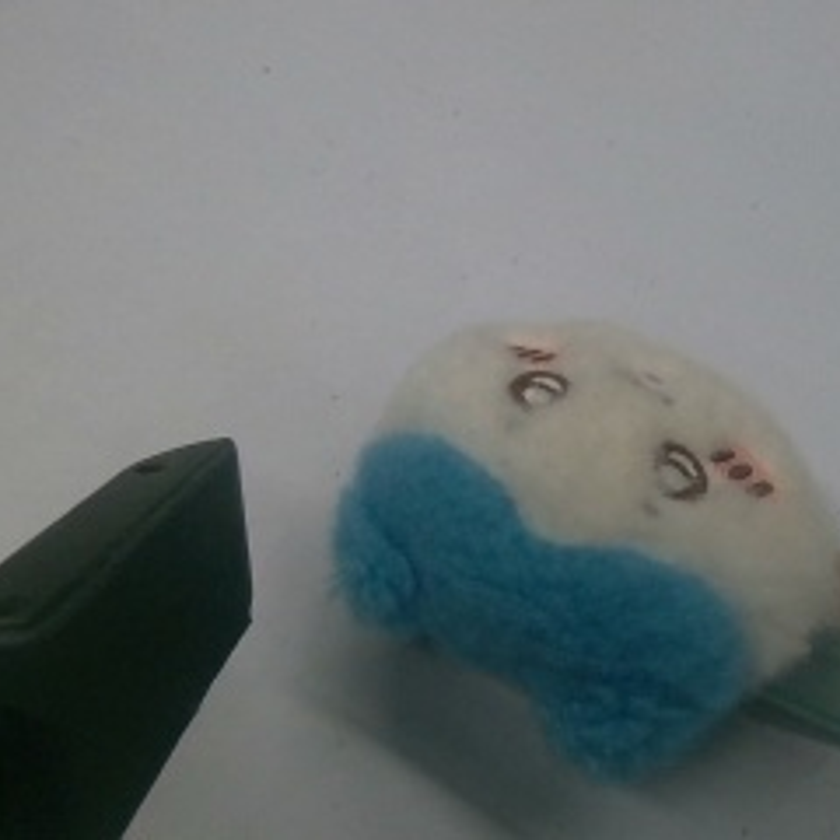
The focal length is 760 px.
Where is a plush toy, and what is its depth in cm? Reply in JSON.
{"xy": [582, 530], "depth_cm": 8.6}
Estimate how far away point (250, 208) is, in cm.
16.5
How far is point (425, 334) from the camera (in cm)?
14.6
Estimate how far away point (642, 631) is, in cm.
8.4
